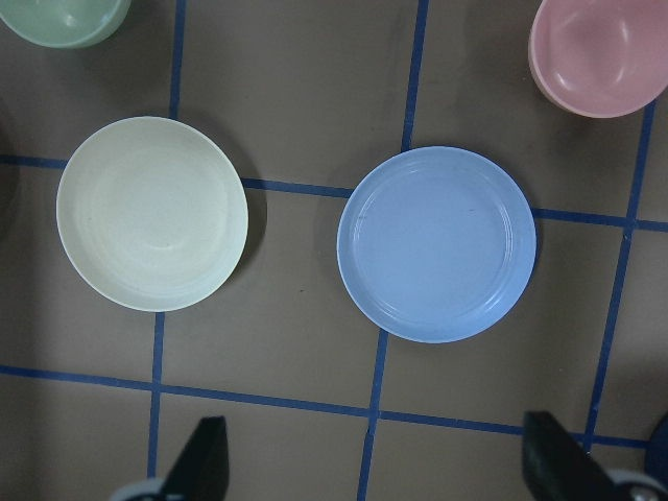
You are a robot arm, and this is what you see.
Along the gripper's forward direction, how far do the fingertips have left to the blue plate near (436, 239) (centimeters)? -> 35.6cm
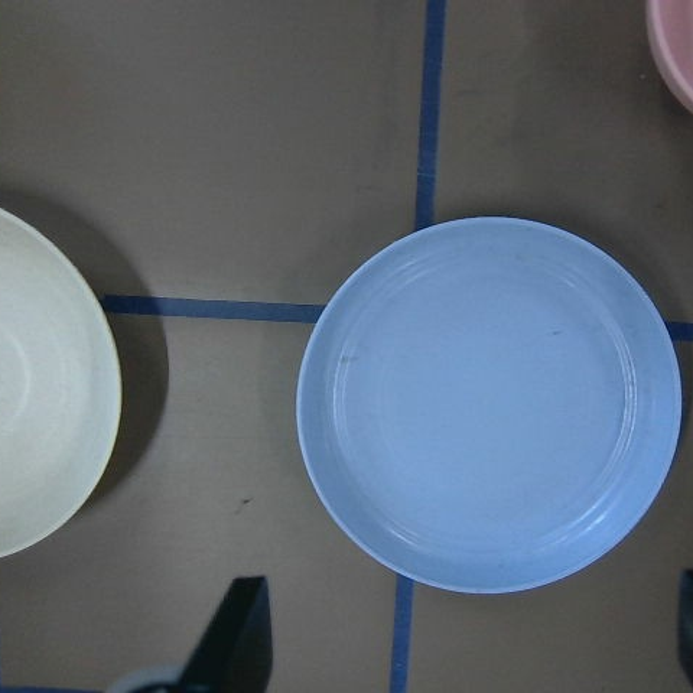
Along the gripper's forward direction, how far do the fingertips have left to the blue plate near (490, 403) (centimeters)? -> 20.6cm
